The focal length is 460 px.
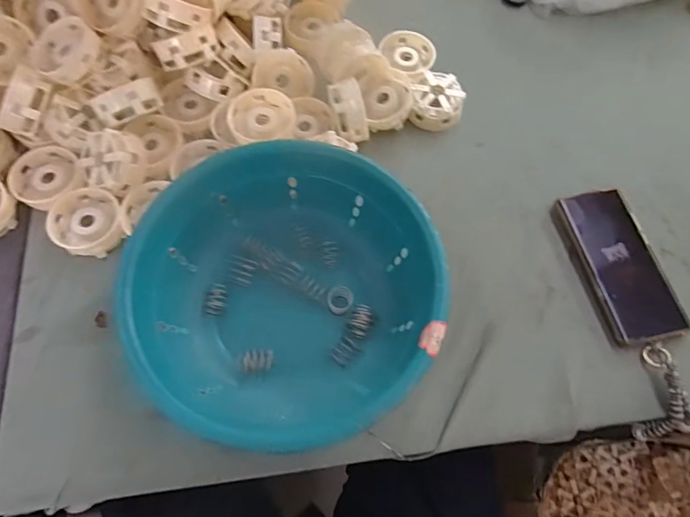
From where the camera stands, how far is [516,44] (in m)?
0.651

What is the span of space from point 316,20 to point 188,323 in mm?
413

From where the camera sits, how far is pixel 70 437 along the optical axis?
0.410 m

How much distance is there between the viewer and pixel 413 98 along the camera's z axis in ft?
1.787

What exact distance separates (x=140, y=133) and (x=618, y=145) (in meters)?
0.554

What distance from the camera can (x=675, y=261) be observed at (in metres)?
0.511

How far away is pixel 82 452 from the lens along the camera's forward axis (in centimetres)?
40.5

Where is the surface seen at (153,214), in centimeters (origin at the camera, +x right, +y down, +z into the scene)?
(-16.5, -3.8, 39.8)

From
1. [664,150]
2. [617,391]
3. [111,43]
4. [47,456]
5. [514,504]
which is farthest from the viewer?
[514,504]

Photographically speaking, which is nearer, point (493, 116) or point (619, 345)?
point (619, 345)

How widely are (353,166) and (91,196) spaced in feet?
0.880

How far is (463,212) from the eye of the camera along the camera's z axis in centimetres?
52.3

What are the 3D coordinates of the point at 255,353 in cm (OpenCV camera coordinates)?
(-8.0, 8.6, 41.7)

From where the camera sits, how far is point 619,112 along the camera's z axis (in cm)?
59.4

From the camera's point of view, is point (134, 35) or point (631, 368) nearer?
point (631, 368)

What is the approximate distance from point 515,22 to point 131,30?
0.503 m

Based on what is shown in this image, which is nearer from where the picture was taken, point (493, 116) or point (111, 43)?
point (111, 43)

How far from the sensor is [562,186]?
532 millimetres

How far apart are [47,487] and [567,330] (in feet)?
1.623

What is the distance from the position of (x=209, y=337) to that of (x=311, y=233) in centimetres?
14.1

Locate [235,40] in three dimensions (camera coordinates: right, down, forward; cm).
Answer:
(-12.2, -24.4, 51.8)

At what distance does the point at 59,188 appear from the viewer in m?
0.476

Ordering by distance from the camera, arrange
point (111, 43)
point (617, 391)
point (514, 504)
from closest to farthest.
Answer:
point (617, 391), point (111, 43), point (514, 504)
